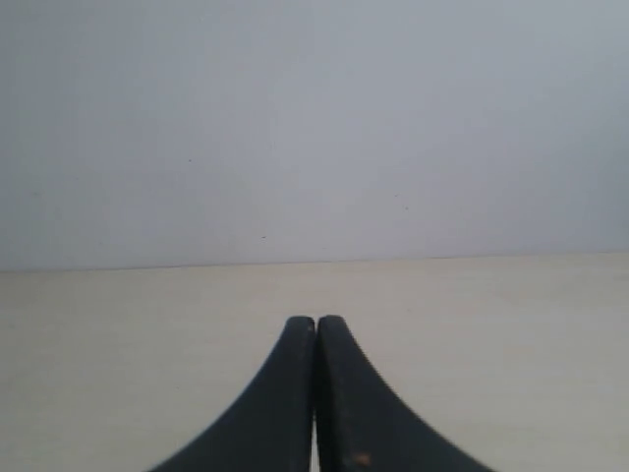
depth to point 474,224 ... 67.4 cm
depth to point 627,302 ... 55.6 cm
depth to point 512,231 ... 67.7 cm
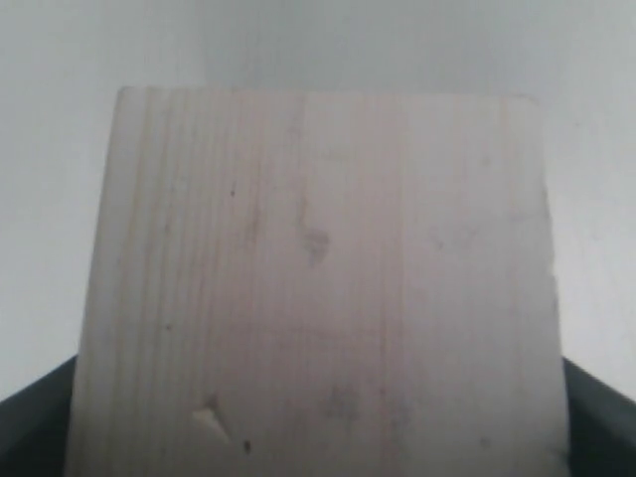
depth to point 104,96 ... 18.6 cm
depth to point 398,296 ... 7.2 cm
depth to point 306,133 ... 7.8 cm
